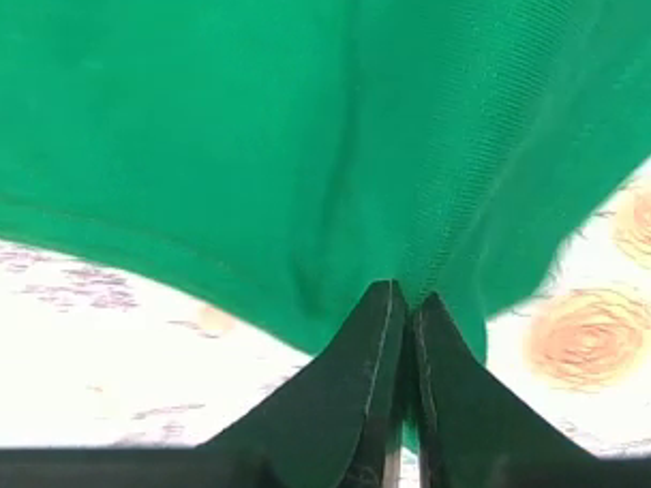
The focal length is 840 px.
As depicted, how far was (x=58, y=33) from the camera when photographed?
19.7cm

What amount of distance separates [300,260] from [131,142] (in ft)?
0.171

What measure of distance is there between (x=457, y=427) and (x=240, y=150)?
0.450 ft

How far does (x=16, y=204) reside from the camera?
22.1 centimetres

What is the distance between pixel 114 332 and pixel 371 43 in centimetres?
11.0

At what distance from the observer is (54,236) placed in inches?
8.84

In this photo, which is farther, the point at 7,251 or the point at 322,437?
the point at 7,251

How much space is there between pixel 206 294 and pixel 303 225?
0.034 m

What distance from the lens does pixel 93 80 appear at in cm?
20.3

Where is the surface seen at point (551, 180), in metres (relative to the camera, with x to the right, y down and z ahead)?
(0.056, -0.016, 0.203)

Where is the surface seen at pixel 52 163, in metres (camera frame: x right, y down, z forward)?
(-0.067, -0.020, 0.215)

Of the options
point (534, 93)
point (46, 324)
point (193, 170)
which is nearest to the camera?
point (534, 93)

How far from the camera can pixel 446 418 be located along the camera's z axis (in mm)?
87

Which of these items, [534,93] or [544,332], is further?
[544,332]

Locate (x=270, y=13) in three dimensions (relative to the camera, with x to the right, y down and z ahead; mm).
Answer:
(-12, -53, 192)

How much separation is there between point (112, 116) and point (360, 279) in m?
0.074

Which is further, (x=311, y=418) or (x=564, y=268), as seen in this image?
(x=564, y=268)

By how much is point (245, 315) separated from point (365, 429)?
0.152 metres

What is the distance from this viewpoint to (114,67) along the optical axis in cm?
20.1

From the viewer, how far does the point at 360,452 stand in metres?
0.078

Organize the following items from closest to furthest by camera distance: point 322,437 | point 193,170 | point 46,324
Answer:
point 322,437, point 193,170, point 46,324

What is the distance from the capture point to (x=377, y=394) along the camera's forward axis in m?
0.094

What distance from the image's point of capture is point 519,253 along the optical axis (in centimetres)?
21.5
